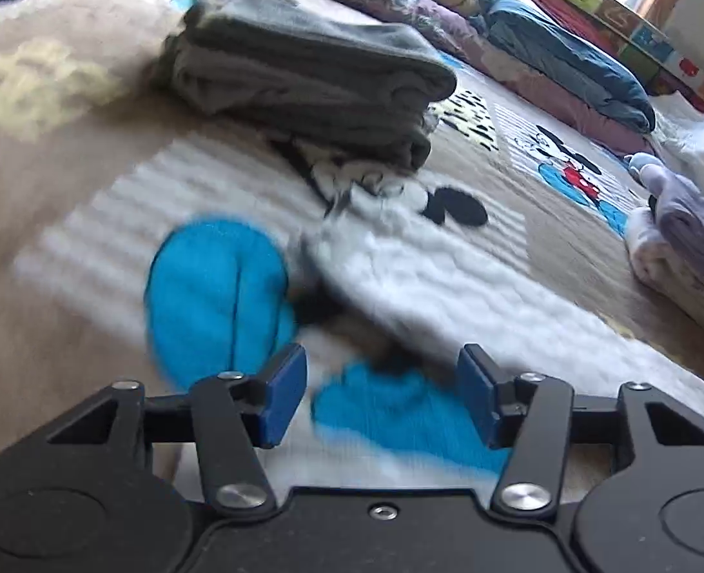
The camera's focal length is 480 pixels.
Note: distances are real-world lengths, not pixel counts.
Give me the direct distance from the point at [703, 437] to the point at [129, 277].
9.0 in.
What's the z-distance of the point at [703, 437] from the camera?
2.8 in.
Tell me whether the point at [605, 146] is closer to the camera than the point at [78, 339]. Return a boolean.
False
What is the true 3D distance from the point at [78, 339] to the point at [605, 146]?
47.9 in.
